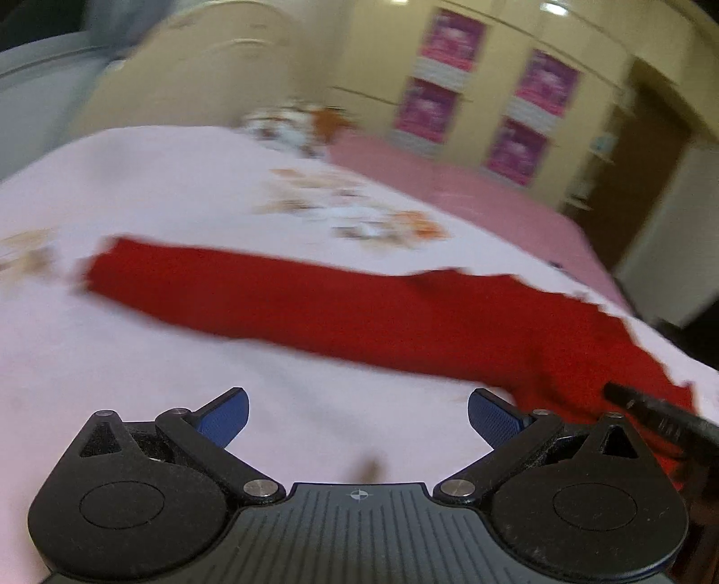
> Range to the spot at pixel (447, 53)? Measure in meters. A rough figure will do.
1.78 meters
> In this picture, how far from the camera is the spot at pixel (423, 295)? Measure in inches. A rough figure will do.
12 inches
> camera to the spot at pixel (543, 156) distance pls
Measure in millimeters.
2053 millimeters
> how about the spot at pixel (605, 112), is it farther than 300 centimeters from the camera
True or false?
false
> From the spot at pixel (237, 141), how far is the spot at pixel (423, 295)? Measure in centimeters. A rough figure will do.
40 centimeters
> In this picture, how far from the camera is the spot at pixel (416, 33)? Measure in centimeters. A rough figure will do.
173 centimeters
